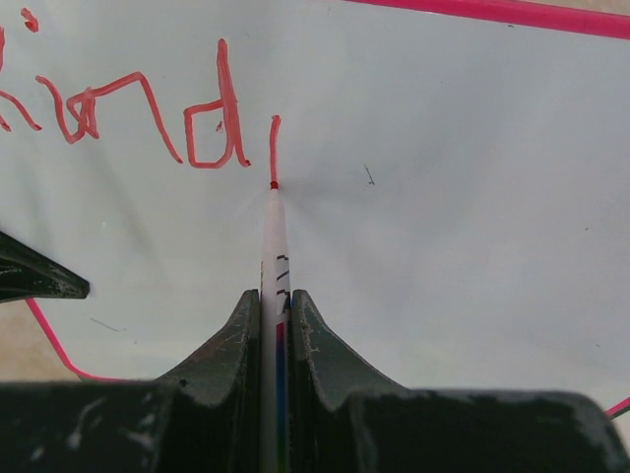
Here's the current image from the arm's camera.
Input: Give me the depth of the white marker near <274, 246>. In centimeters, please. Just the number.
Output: 15.2
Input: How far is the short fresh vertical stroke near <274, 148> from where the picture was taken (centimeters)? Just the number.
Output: 16.9
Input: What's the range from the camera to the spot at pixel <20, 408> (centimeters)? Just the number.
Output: 3.2
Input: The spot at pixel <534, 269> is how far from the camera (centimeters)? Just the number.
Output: 21.8
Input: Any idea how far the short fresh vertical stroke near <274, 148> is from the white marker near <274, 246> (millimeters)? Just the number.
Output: 42
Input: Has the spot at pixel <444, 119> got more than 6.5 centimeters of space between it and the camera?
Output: Yes
